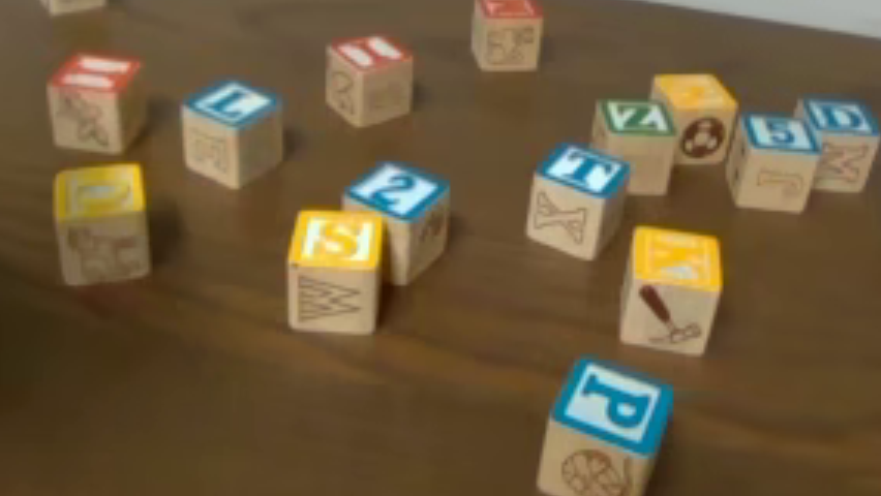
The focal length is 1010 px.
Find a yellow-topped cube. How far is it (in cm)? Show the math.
Pixel: (97, 193)
Edges: (98, 165), (105, 280)
Span in pixels = sqrt((105 - 98)**2 + (280 - 165)**2) = 115 px
Real span ~ 4.1 cm
Distance from the camera = focal length * real span / span in pixels = 1010 * 4.1 / 115 = 36.0 cm
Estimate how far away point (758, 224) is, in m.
0.43
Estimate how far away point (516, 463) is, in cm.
30.9
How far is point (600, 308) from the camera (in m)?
0.37
